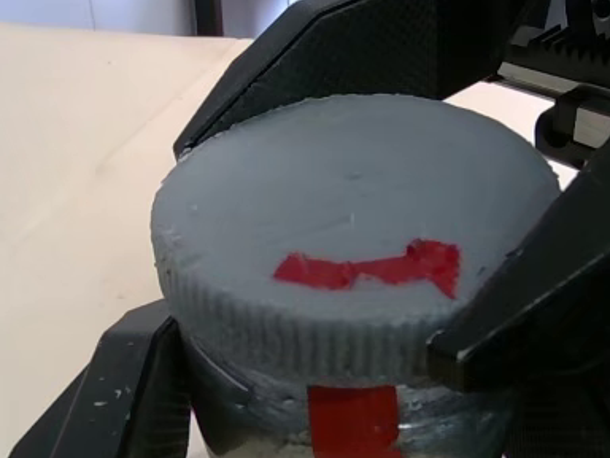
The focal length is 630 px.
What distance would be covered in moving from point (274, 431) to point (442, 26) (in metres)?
0.08

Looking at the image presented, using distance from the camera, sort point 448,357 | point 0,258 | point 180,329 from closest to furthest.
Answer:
1. point 448,357
2. point 180,329
3. point 0,258

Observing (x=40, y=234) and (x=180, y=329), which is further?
(x=40, y=234)

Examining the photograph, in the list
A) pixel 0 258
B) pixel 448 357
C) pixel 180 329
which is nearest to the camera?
pixel 448 357

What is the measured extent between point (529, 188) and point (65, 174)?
0.43 metres

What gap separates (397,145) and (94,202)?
368 mm

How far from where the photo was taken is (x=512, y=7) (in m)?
0.12

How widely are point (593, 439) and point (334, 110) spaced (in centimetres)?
5.2

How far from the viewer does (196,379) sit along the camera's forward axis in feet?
0.25

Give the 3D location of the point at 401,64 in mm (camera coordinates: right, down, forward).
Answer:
(16, -28, 109)

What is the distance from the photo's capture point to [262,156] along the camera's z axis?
8.1 centimetres

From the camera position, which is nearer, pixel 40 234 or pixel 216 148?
pixel 216 148

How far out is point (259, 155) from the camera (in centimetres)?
8.1

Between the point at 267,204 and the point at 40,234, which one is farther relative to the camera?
the point at 40,234

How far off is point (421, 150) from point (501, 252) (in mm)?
21

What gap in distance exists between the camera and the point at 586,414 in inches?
2.61

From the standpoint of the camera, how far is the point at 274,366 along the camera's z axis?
0.06 m

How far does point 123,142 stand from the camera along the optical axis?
50.1 centimetres

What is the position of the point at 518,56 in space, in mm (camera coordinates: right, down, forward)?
(42, -34, 125)

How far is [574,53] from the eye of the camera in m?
0.12

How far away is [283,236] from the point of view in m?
0.07

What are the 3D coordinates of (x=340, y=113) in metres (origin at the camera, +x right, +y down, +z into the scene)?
(0.005, -0.016, 0.087)

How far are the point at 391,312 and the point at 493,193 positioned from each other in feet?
0.07
